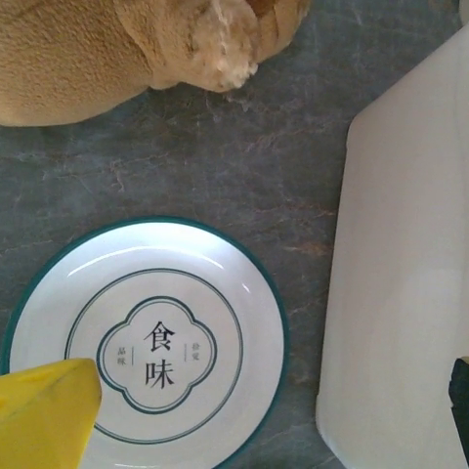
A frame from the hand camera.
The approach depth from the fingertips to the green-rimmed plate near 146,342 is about 0.132 m.
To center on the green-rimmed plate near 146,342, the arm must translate left.
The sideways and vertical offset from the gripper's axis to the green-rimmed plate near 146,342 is 0.085 m to the left and 0.106 m down.
